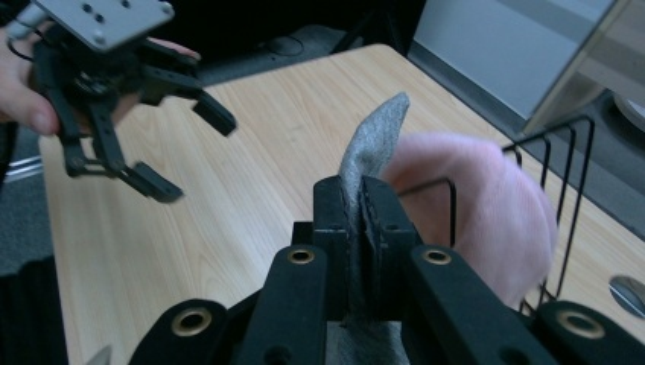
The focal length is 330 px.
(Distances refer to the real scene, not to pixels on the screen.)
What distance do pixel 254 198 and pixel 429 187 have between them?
9.55 inches

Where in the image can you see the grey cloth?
[368, 149]

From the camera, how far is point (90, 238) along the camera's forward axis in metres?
0.353

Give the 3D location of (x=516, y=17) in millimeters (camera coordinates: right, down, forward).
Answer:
(761, -645, 1283)

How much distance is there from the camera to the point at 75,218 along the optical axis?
0.367 metres

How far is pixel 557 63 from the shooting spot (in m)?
1.222

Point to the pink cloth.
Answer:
(487, 206)

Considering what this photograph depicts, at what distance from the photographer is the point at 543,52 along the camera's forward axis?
1247mm

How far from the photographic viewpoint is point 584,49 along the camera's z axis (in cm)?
115.6

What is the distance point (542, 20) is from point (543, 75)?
199mm

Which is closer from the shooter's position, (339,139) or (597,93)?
(339,139)

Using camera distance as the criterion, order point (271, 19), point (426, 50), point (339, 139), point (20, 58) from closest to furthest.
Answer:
point (20, 58) < point (339, 139) < point (271, 19) < point (426, 50)

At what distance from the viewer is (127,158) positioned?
428 mm

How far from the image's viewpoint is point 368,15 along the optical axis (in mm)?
1467

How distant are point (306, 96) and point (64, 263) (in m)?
0.382

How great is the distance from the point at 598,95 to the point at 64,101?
217.6cm

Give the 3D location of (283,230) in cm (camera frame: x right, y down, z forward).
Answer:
(-4.3, 5.5, 37.6)

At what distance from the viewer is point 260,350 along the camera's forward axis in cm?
4.6

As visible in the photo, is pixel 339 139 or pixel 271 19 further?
pixel 271 19
